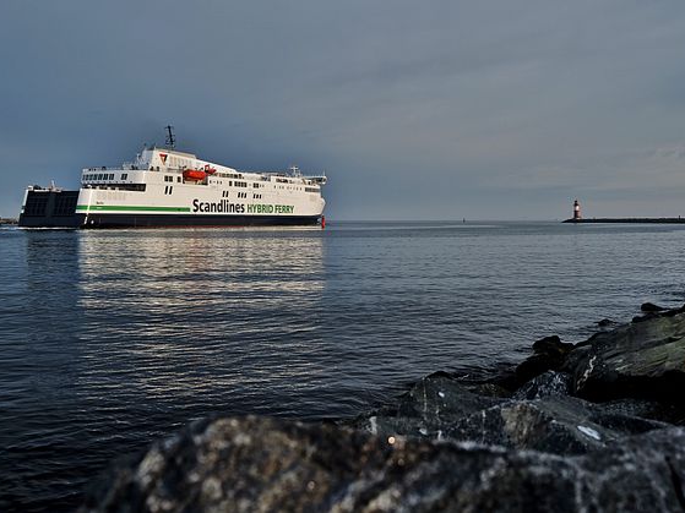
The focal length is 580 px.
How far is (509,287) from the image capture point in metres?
26.4

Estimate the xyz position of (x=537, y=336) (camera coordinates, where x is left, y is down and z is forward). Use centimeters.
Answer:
(-534, 219, 1563)

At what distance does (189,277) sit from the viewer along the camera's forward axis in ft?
102

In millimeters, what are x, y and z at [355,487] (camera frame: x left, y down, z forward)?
(-57, 956, 2407)

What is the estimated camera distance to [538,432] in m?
4.51

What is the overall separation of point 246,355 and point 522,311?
34.1 feet

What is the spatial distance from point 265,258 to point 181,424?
117ft

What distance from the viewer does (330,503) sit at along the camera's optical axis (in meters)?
2.36

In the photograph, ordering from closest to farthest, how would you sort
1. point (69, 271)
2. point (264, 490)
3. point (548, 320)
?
point (264, 490) → point (548, 320) → point (69, 271)

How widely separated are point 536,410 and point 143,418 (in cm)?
652

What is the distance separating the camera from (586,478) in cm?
249

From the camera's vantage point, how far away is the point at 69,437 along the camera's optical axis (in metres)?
8.46

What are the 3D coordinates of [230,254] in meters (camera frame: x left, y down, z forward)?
(9.20, -0.19, 49.30)

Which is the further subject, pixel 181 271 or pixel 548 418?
pixel 181 271

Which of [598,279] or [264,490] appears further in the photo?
[598,279]

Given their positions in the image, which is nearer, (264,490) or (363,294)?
(264,490)

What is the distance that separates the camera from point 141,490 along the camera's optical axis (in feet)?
7.84

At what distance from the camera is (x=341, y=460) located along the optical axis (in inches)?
99.6

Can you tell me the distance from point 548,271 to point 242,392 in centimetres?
2743

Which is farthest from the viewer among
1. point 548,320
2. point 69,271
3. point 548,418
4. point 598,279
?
point 69,271

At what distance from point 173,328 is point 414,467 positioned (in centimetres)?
1527

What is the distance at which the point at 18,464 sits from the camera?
7516 millimetres

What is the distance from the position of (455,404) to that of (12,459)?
558cm
